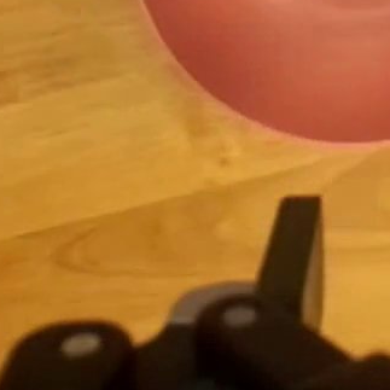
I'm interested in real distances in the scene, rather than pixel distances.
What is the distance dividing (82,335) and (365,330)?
443 millimetres

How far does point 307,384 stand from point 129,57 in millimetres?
383

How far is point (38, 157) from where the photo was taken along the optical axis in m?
0.512

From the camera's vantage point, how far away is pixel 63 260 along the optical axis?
0.550 m

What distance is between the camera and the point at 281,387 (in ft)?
0.329

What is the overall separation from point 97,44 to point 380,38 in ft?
0.472

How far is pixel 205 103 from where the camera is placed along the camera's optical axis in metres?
0.471

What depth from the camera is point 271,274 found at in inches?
5.09

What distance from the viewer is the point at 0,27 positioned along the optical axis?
1.546 feet

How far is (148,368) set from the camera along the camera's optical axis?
11.7 cm

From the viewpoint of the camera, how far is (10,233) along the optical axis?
21.52 inches

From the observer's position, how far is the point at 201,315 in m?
0.119

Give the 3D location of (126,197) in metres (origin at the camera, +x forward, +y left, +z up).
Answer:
(0.516, 0.036, -0.001)

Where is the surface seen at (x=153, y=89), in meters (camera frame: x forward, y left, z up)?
(0.472, 0.020, 0.055)

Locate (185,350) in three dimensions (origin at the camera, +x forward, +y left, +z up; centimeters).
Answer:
(11.8, 0.1, -2.0)
